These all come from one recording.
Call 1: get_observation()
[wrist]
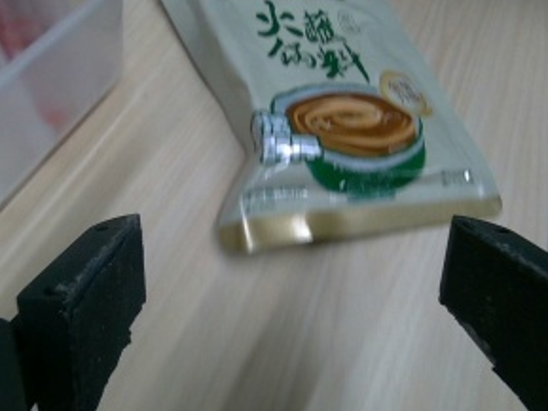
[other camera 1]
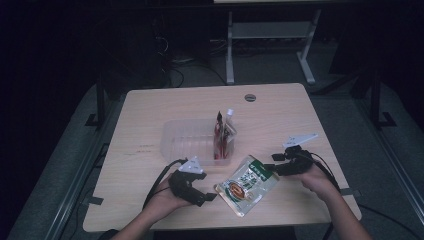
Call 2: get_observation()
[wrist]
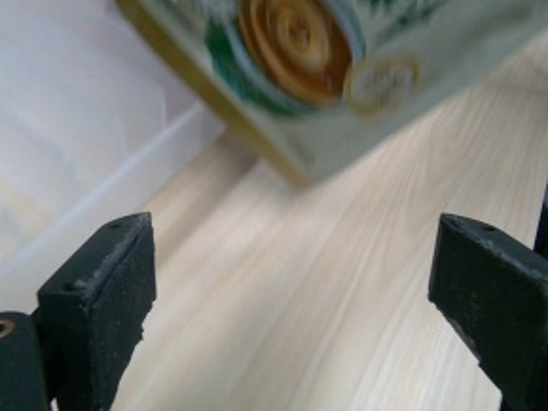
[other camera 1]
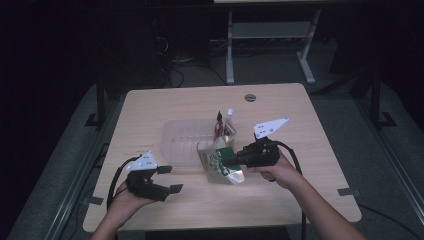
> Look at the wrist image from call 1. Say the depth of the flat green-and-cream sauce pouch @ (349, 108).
Around 17.2 cm
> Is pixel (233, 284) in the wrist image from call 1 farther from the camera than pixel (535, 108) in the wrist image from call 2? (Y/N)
N
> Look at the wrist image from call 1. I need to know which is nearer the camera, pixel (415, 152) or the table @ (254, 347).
The table @ (254, 347)
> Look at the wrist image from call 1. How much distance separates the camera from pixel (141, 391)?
Around 12.2 cm
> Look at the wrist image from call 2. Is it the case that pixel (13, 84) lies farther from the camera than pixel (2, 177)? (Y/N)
Y
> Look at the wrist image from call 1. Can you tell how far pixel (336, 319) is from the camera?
Around 14.5 cm
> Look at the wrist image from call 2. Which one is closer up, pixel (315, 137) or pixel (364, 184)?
Pixel (315, 137)
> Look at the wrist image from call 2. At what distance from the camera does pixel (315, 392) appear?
Around 17.9 cm
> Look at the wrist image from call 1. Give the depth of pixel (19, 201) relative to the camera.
Around 14.2 cm
